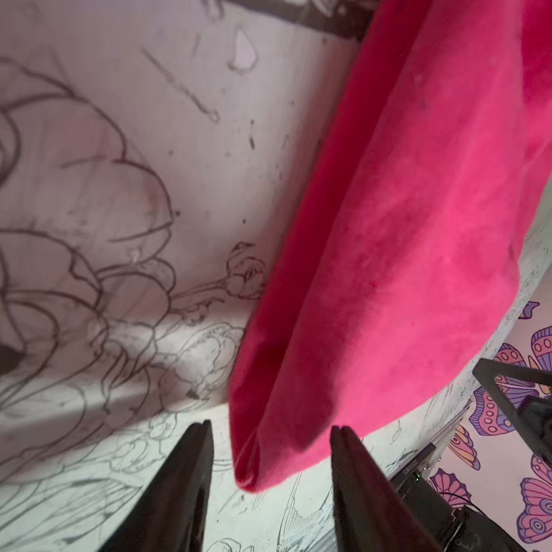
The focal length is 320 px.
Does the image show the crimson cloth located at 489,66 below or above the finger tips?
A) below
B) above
B)
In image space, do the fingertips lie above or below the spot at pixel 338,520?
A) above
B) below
A)
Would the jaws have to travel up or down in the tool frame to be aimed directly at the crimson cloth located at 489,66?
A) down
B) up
B)
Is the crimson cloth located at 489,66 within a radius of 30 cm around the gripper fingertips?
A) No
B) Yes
B)
